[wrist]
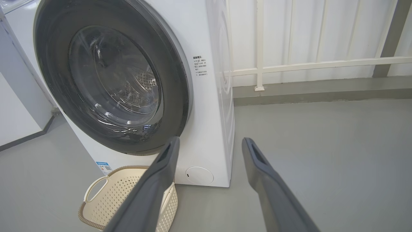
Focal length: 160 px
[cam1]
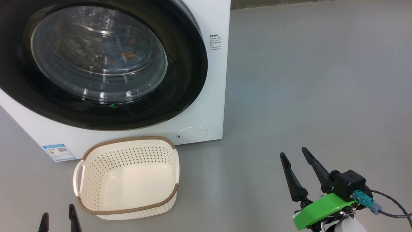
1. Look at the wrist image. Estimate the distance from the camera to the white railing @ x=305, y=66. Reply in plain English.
About 1072mm from the camera.
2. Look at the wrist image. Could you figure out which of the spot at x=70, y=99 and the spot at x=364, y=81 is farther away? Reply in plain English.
The spot at x=364, y=81, it's more distant.
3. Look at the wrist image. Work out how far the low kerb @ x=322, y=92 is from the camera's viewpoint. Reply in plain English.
The camera is 1026mm from the low kerb @ x=322, y=92.
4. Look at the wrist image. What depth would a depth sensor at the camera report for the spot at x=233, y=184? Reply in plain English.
616mm.
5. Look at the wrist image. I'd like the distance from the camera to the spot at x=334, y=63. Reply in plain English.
About 1035mm.
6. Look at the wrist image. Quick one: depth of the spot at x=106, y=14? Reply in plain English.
Somewhere near 336mm.
